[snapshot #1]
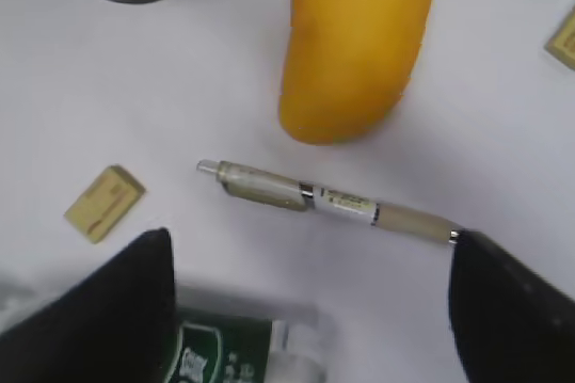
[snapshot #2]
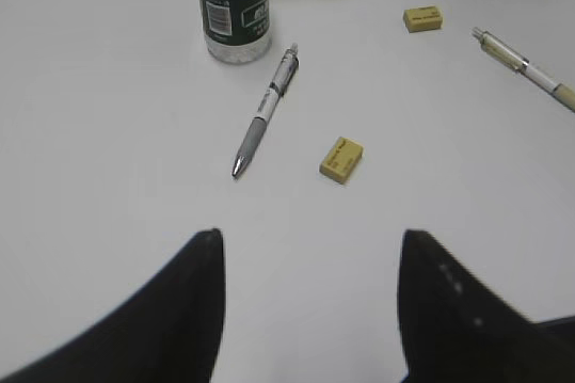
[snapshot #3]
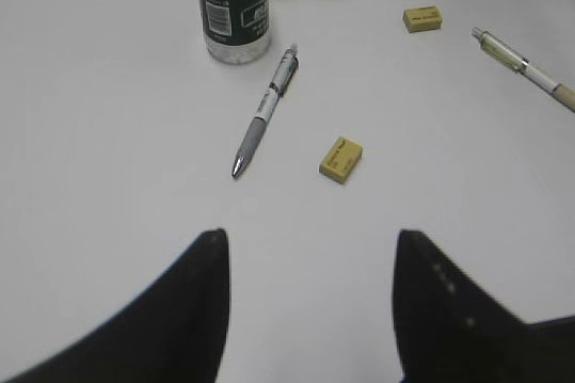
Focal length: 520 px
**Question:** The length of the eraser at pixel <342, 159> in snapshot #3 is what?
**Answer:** ~3.5 cm

